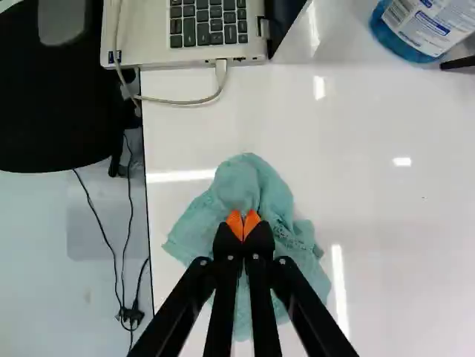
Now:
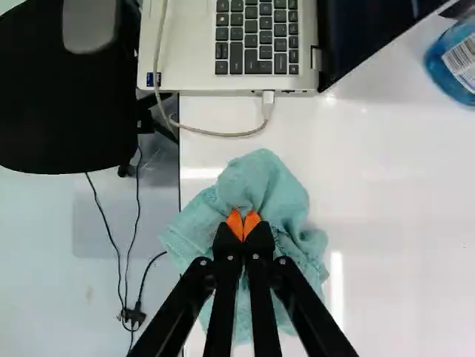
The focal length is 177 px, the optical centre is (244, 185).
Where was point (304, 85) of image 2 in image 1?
[254, 52]
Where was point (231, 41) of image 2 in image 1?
[184, 17]
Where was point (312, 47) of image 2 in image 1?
[260, 18]
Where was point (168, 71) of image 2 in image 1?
[127, 48]
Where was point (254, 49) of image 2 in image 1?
[206, 23]
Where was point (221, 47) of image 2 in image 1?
[175, 23]
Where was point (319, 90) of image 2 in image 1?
[269, 56]
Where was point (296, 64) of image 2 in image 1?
[245, 33]
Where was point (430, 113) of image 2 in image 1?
[378, 72]
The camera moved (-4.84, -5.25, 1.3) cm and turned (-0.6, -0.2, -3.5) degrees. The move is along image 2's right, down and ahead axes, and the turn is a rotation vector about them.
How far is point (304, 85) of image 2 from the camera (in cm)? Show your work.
Same point in image 1: (254, 52)
Lens distortion: small
Without the rotation = (254, 52) rotated by (0.6, 0.2, 3.5) degrees = (263, 50)
Disparity in x = 263 - 304 = -41 px
Pixels from centre = 263 - 244 = 19 px
Depth = (focal length · move right - pixels from centre · move ahead) / disparity = (177 · (-4.84) - 19 · 1.3) / (-41) = (-856.68 - 24.7) / (-41) = -881.38 / (-41) = 21.5 cm
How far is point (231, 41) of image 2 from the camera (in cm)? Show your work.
Same point in image 1: (184, 17)
Lens distortion: small
Without the rotation = (184, 17) rotated by (0.6, 0.2, 3.5) degrees = (195, 10)
Disparity in x = 195 - 231 = -36 px
Pixels from centre = 195 - 244 = -49 px
Depth = (focal length · move right - pixels from centre · move ahead) / disparity = (177 · (-4.84) - (-49) · 1.3) / (-36) = (-856.68 - (-63.7)) / (-36) = -792.98 / (-36) = 22.0 cm
